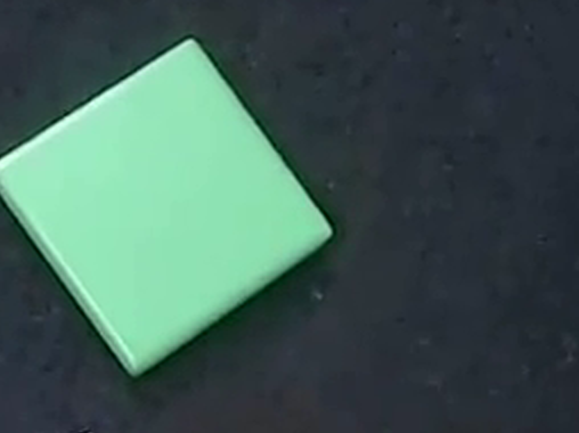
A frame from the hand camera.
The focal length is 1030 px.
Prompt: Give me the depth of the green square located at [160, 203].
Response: 14.4 centimetres

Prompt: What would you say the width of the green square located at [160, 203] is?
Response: 3.5 centimetres

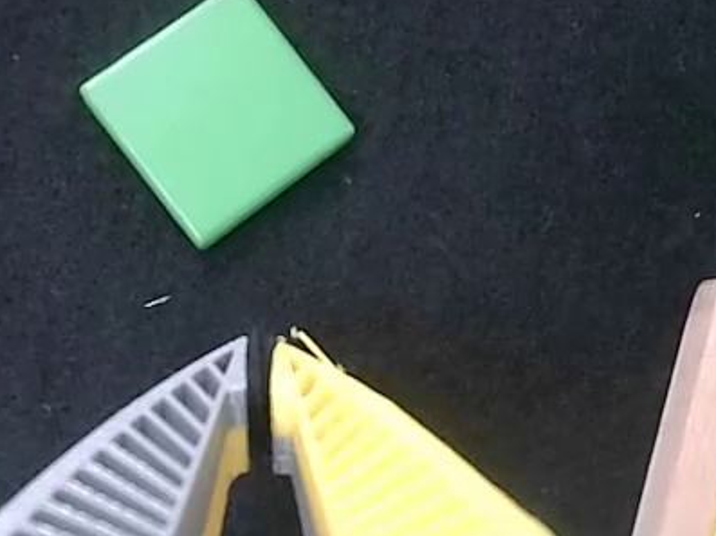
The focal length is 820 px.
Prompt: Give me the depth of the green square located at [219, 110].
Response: 14.4 centimetres

